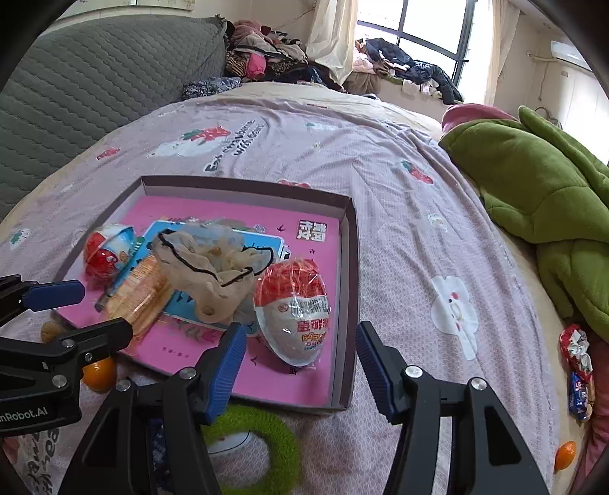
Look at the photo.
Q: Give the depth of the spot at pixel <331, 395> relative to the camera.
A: Approximately 14.6 centimeters.
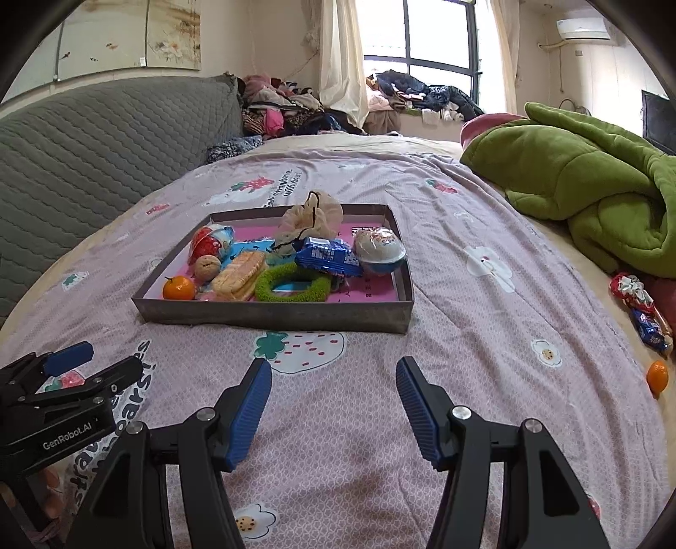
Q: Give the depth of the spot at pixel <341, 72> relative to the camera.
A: Approximately 173.4 centimeters.
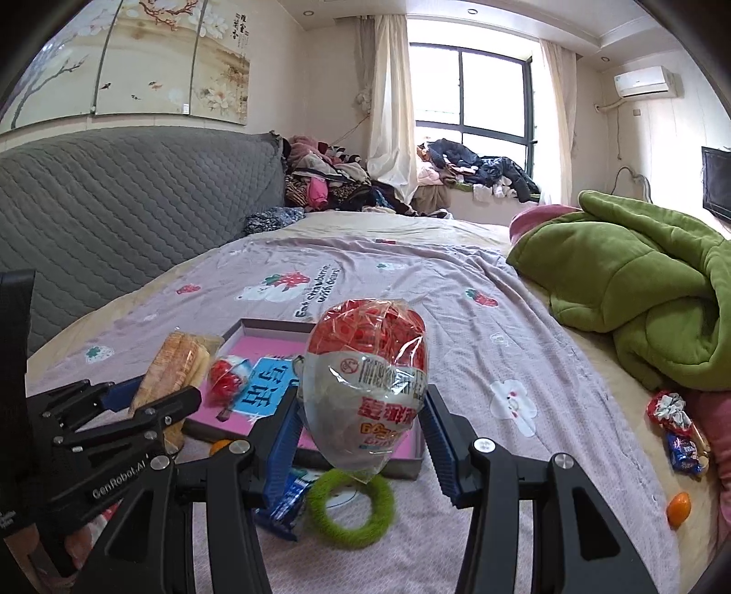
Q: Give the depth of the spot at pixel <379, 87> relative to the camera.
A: Approximately 189.7 centimeters.
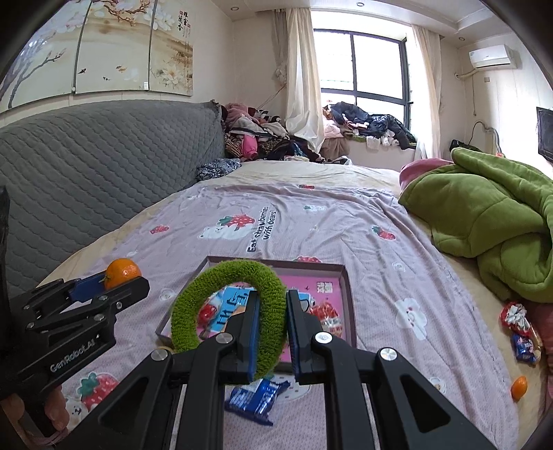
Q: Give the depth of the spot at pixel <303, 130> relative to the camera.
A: Approximately 212.7 centimeters.
